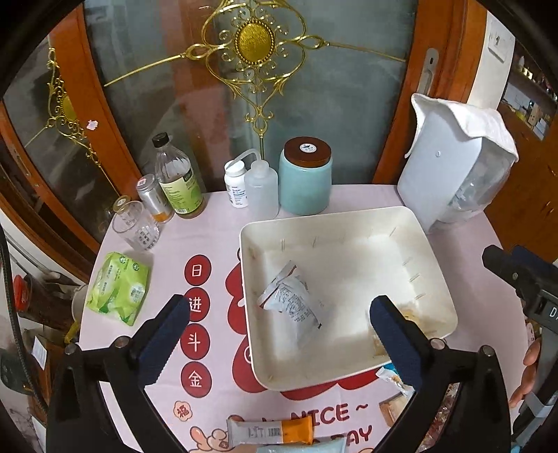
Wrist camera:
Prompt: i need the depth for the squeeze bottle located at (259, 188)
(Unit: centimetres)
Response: 36.2 centimetres.

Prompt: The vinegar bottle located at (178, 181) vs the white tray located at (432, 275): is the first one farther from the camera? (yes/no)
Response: yes

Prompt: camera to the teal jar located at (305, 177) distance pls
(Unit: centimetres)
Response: Its depth is about 36.0 centimetres.

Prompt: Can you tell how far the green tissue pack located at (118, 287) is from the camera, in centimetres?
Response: Depth: 31.3 centimetres.

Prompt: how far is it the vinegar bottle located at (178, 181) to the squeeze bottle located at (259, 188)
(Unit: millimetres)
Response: Around 152 millimetres, point to point.

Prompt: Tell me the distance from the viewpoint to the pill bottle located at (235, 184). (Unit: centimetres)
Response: Roughly 39.7 centimetres.

